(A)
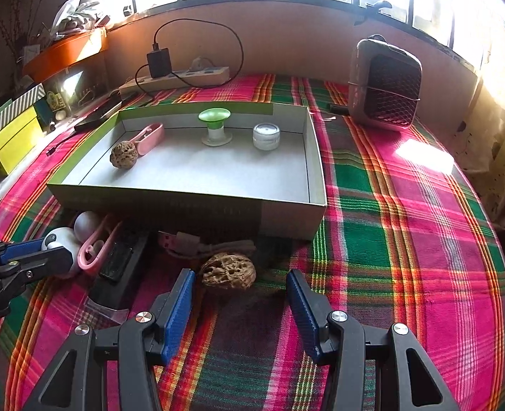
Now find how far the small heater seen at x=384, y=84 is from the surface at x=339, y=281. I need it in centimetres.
About 26.1 centimeters, straight-line.

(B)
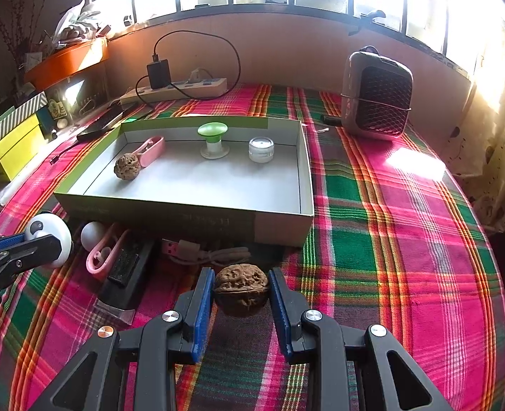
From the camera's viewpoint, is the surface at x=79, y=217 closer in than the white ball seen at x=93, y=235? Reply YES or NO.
NO

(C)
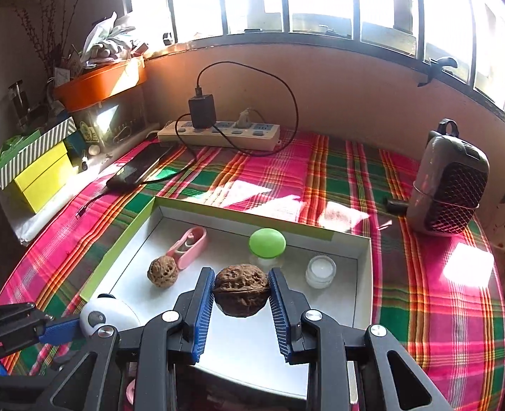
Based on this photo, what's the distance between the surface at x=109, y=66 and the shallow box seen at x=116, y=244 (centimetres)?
Just about 41.9 centimeters.

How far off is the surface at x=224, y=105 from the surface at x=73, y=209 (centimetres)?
My estimate is 40.0 centimeters.

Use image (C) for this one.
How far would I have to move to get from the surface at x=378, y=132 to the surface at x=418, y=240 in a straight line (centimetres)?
approx 27.0 centimeters

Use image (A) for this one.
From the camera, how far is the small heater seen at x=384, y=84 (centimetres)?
About 22.0 centimeters.

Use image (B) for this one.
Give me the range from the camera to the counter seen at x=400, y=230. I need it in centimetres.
Looks like 17.2 centimeters.

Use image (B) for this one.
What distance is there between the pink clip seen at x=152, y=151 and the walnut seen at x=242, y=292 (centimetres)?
20.2 centimeters

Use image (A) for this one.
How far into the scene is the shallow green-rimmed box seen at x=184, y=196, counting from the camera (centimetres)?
12.7 centimeters.

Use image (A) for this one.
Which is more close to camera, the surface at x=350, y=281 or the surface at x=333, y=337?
The surface at x=333, y=337, it seems.

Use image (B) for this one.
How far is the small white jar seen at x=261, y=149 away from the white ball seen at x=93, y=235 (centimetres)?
Estimated: 17.7 centimeters.

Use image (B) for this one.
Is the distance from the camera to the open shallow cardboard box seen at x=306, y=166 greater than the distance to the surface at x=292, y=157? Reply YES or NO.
NO

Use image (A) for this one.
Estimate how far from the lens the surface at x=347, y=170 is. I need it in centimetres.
Around 20.1 centimeters.

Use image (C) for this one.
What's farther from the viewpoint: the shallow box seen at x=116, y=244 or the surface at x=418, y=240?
The surface at x=418, y=240 is farther.

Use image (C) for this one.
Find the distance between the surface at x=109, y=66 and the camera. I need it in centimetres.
33.6 centimeters or so.

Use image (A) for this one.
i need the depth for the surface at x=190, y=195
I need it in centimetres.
The depth is 12.5 centimeters.

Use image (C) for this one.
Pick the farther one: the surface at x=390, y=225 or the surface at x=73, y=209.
Farther: the surface at x=73, y=209

